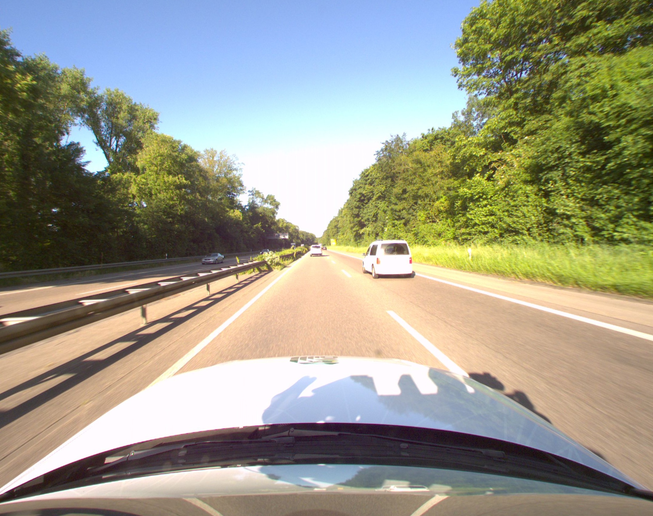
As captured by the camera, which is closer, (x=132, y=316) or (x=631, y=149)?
(x=132, y=316)

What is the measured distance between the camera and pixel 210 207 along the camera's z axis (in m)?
45.7

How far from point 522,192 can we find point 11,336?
2139 centimetres

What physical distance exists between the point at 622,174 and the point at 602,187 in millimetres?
787

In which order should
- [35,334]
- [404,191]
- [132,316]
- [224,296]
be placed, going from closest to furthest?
[35,334] < [132,316] < [224,296] < [404,191]

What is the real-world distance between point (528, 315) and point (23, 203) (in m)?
26.1

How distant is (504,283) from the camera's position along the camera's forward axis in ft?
37.4

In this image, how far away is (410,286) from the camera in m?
11.0

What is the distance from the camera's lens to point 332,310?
699cm

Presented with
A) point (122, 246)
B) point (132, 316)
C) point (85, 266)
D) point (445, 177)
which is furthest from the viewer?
point (445, 177)

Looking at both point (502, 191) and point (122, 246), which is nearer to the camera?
point (502, 191)

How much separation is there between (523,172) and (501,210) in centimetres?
295

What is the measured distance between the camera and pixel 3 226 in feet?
53.9

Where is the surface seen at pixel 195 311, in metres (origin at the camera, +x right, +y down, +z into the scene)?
(-3.39, 1.34, 7.41)

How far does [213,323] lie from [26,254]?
20210 mm

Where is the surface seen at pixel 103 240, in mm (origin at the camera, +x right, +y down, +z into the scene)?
(-19321, -1495, 24166)

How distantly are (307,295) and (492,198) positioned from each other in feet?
59.7

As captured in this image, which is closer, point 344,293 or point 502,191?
point 344,293

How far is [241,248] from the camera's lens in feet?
232

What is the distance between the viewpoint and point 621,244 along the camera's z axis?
12318 mm

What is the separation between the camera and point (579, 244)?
1426 centimetres

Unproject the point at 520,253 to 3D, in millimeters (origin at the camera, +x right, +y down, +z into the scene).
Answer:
(8927, -238, 14093)

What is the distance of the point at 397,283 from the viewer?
11623mm
